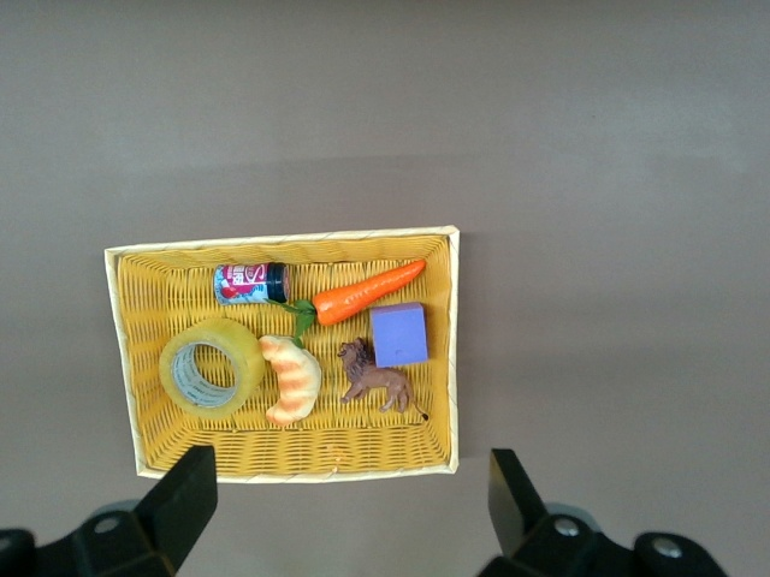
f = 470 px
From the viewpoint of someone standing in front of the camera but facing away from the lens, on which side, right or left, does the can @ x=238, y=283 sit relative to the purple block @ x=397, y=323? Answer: left
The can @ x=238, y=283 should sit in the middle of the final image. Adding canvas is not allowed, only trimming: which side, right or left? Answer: right
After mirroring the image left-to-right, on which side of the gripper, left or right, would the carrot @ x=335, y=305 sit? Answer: right
